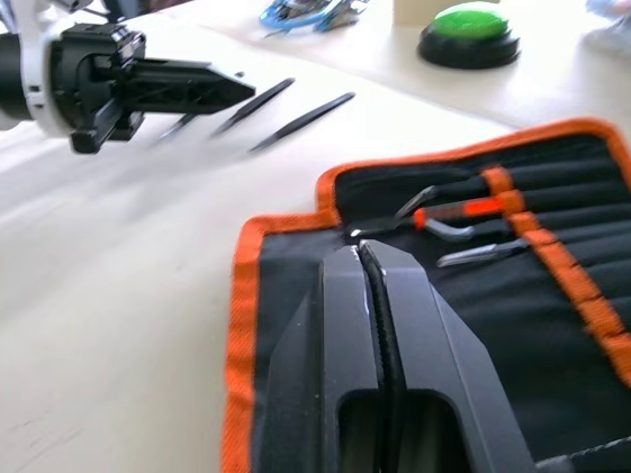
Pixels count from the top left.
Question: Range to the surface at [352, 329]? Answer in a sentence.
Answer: The photo places the surface at [352, 329] at a depth of 2.6 inches.

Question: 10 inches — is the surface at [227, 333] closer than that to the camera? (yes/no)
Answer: yes

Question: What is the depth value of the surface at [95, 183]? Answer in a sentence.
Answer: From the lens, the surface at [95, 183] is about 11.9 inches away.

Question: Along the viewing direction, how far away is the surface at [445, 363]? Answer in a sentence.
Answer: The depth of the surface at [445, 363] is 2.5 inches.

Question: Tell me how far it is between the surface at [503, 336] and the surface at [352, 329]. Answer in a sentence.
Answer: Going straight from the surface at [503, 336] to the surface at [352, 329] covers 4.9 inches.

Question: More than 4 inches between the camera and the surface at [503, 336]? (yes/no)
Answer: yes

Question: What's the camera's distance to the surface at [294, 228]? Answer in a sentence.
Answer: Looking through the camera, the surface at [294, 228] is about 9.0 inches away.

